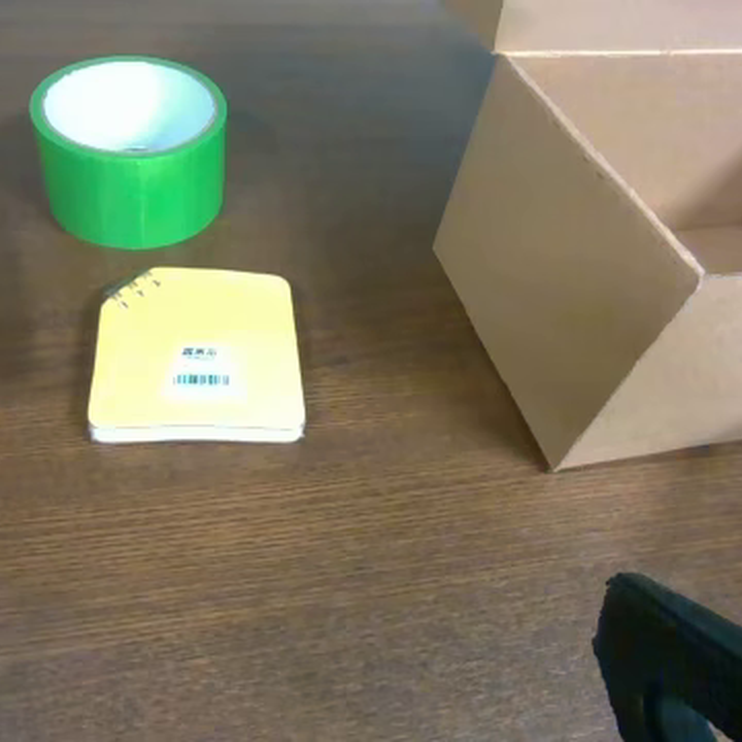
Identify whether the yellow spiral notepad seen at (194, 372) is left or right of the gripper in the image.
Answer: That's left.
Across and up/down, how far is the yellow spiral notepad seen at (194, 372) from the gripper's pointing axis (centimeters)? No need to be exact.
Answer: Move the gripper 3 cm left and 4 cm down.
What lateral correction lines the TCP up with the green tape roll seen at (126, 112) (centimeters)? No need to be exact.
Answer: 8 cm left.
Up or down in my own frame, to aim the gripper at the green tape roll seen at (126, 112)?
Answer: To aim directly at the green tape roll seen at (126, 112), the end effector must shift, in its own frame, up.
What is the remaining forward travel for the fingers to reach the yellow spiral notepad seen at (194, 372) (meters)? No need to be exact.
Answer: It's 0.16 m.
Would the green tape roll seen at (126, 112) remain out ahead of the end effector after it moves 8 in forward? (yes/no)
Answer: yes
